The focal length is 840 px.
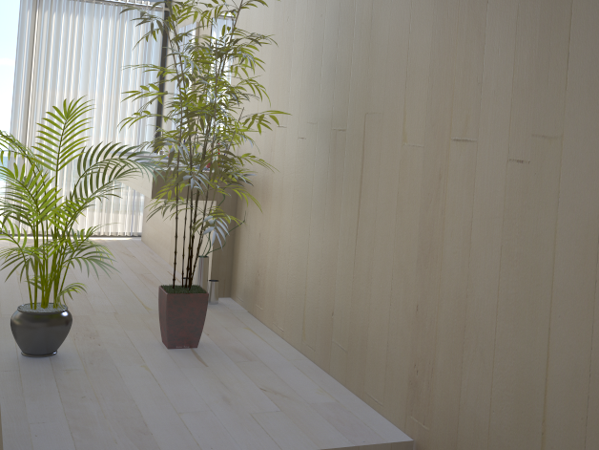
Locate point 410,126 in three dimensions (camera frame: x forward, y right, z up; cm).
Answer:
(319, 42, 37)

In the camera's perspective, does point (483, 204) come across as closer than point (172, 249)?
Yes

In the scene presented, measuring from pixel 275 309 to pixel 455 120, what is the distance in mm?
2013

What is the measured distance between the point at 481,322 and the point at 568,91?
82 centimetres

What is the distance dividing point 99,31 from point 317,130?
12.7 ft

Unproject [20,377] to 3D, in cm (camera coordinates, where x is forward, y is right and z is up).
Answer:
(361, -112, -60)

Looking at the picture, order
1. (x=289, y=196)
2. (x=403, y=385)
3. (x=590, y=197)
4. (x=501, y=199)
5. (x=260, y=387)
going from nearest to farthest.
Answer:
1. (x=590, y=197)
2. (x=501, y=199)
3. (x=403, y=385)
4. (x=260, y=387)
5. (x=289, y=196)

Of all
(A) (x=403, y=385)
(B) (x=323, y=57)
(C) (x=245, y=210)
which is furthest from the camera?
(C) (x=245, y=210)

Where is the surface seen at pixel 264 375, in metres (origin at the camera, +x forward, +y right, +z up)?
(3.81, -0.15, -0.65)

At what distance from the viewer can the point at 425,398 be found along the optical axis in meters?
3.05

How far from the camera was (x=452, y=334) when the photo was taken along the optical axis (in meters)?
2.88

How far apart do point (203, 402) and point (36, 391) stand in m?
0.65

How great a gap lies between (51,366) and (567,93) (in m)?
2.52

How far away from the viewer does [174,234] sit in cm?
637

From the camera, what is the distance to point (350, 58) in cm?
374

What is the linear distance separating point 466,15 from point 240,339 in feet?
7.29

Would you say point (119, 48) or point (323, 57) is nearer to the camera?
point (323, 57)

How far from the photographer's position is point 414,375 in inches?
123

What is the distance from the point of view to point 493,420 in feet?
8.69

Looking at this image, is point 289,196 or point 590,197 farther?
point 289,196

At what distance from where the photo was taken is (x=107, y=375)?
3.69 metres

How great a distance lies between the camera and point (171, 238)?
646 centimetres

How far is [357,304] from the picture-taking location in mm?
3618
